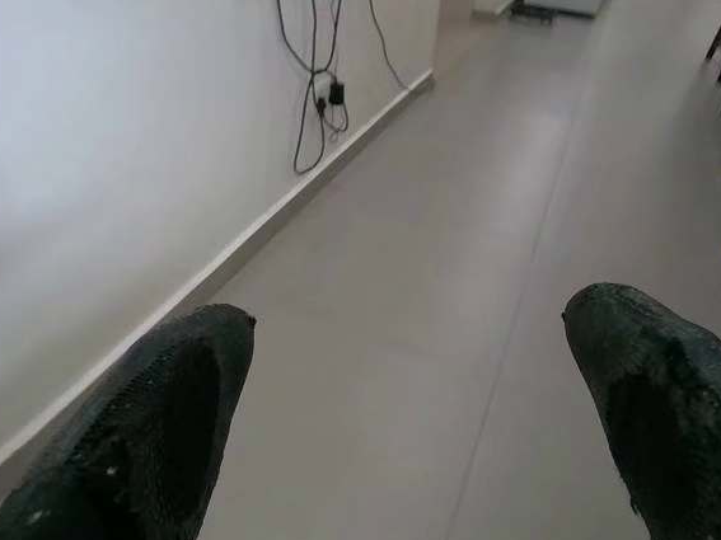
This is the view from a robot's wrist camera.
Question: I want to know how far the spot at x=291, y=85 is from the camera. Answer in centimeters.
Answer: 120.1

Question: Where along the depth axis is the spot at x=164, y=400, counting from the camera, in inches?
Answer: 2.7

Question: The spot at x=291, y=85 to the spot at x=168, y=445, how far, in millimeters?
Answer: 1228

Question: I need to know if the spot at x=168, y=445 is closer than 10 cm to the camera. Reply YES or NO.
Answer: YES.

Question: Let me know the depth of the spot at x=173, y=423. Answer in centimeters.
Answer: 7.0

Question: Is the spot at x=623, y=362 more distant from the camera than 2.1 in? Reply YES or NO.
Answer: YES.

